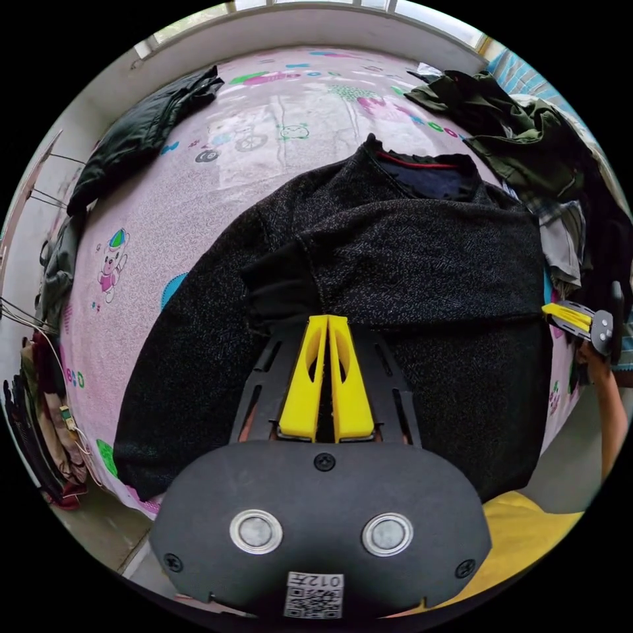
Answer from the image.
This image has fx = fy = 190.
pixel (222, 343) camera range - 187 millimeters
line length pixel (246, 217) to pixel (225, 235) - 31 millimeters
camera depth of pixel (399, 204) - 179 millimeters
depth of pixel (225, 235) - 182 millimeters
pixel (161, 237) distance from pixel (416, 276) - 348 millimeters
